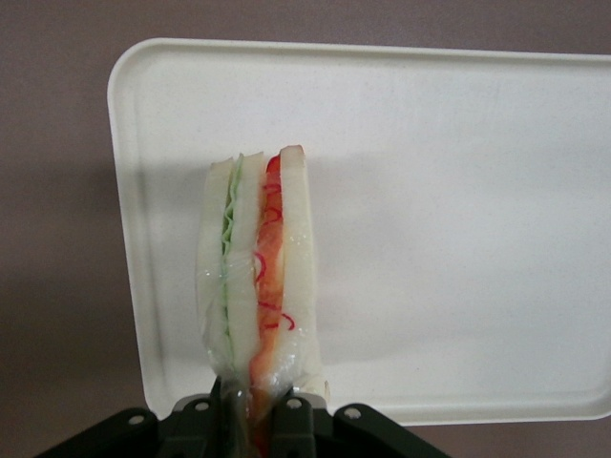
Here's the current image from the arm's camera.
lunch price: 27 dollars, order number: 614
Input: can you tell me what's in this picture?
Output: a black gripper is holding a sandwich in clear plastic wrap over a white tray on a brownish surface.
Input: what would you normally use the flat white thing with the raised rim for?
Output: it's normally used for carrying or serving food and other items.
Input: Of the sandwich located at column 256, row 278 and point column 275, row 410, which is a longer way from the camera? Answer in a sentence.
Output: Between the sandwich located at column 256, row 278 and point column 275, row 410, the object deeper in the scene is the sandwich located at column 256, row 278.
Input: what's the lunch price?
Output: the lunch price is 27 dollars.
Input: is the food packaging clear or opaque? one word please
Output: clear
